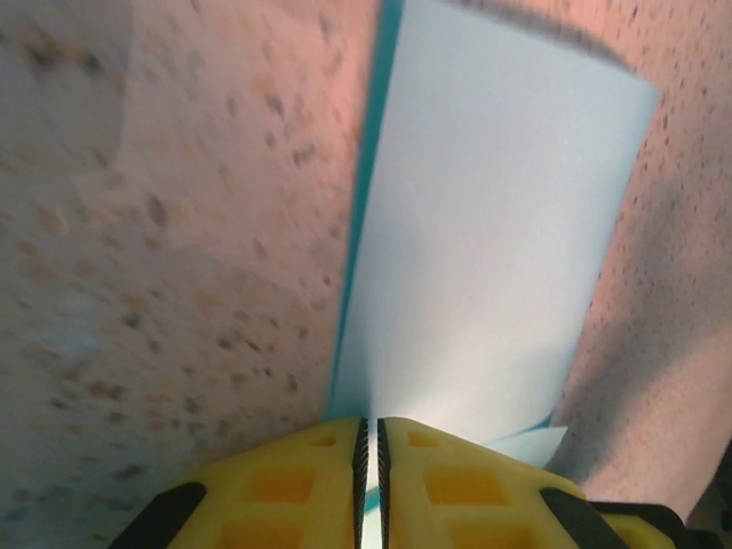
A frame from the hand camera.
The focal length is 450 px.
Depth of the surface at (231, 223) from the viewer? Looks like 6.3 centimetres.
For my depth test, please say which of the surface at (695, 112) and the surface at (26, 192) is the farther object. The surface at (695, 112) is the farther one.
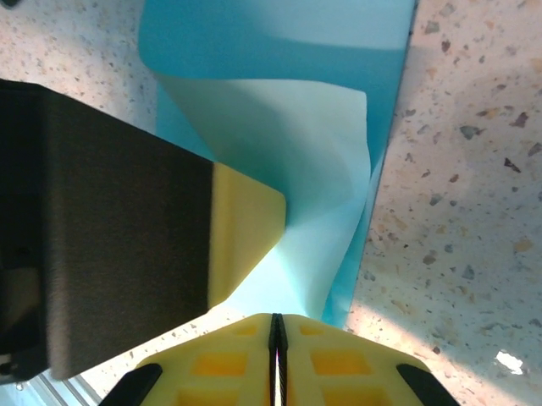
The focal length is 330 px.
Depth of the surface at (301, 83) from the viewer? Looks like 9.9 centimetres.
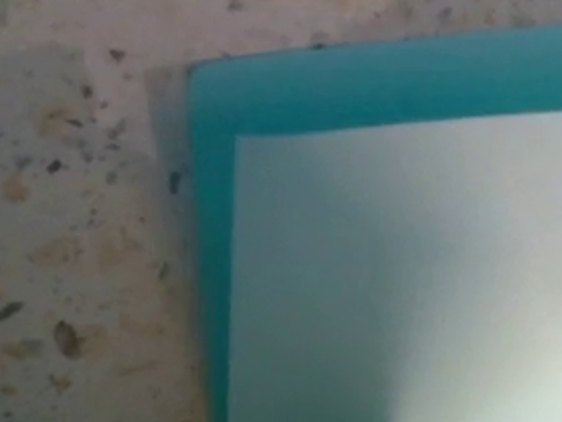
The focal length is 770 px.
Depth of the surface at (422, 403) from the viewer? Looks like 9.0 centimetres.
